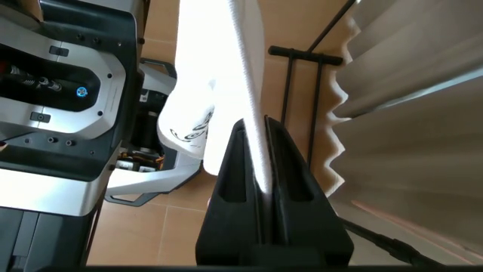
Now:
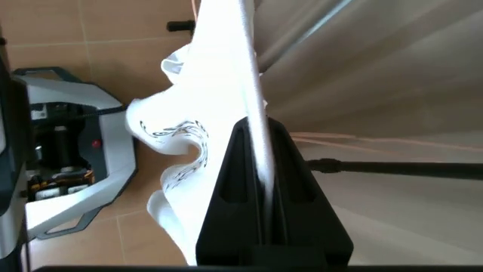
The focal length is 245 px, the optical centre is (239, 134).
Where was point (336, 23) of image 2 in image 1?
[457, 92]
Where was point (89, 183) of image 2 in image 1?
[157, 168]
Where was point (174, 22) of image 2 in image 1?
[277, 47]
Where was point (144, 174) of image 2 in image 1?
[203, 177]
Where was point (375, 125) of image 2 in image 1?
[476, 223]
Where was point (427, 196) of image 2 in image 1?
out of view
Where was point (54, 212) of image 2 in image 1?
[123, 183]
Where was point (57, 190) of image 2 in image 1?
[132, 164]
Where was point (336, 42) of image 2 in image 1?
[449, 112]
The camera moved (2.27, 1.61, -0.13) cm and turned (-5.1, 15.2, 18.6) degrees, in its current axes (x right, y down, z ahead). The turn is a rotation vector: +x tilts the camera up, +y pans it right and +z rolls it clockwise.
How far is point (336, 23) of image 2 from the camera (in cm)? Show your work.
Same point in image 1: (457, 92)
Lens distortion: small
Without the rotation = (457, 92) rotated by (5.1, -15.2, -18.6) degrees = (343, 29)
Disparity in x = 343 − 336 = 7 px, too small to triangulate
Depth by eye ≈ 70.5 cm
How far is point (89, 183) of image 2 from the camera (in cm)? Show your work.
Same point in image 1: (157, 168)
Lens distortion: small
Without the rotation = (157, 168) rotated by (5.1, -15.2, -18.6) degrees = (93, 188)
Disparity in y = 188 − 183 = 5 px, too small to triangulate
Depth by eye ≈ 91.3 cm
